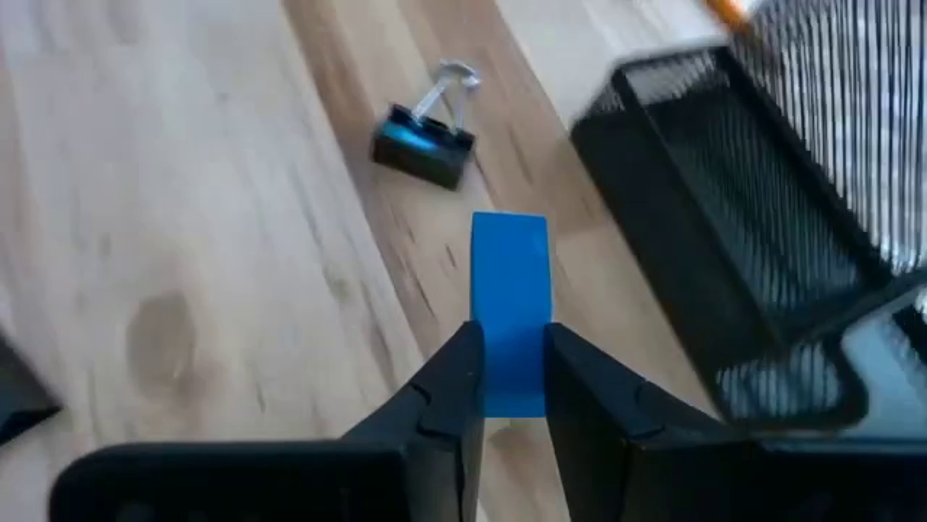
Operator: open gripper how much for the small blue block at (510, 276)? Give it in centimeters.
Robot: About 1.8 centimeters.
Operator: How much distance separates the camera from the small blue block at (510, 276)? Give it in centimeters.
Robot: That's 11.0 centimeters.
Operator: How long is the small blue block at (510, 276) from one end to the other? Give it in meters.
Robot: Maybe 0.048 meters.
